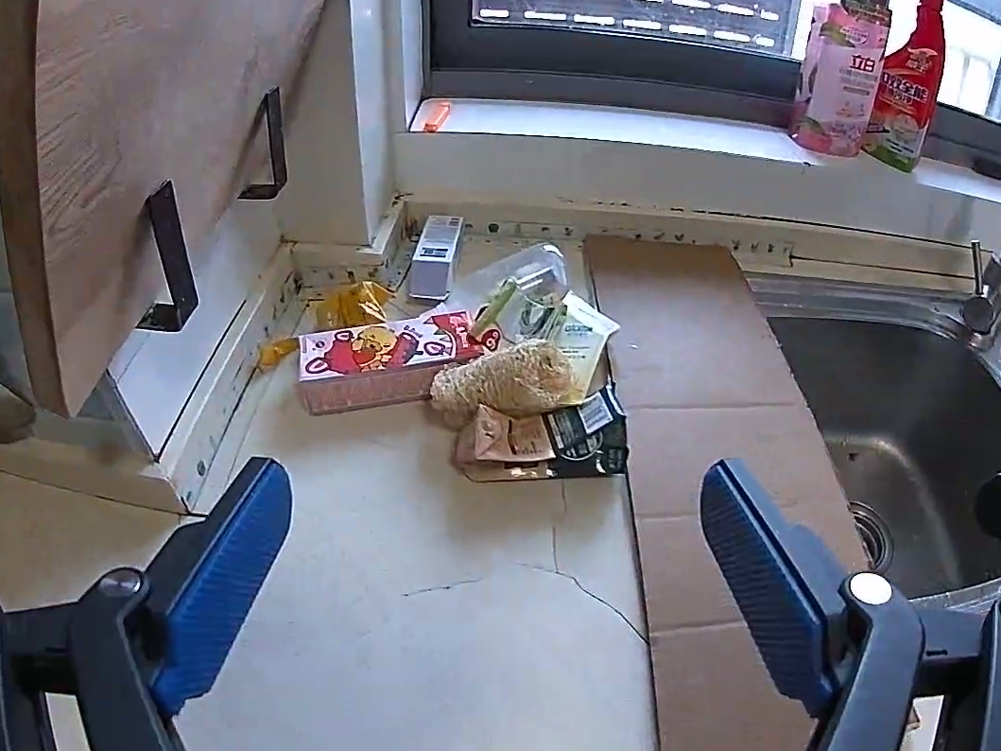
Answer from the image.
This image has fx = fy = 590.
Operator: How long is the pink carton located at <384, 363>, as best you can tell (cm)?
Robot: 14.3 centimetres
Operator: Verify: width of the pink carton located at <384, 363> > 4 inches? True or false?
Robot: False
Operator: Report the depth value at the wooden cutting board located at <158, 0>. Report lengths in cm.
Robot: 16.8 centimetres
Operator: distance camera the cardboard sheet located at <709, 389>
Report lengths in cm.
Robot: 43.4 centimetres
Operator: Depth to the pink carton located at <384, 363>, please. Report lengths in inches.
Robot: 16.2 inches
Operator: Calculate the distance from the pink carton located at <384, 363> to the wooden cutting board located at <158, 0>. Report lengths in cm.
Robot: 29.1 centimetres
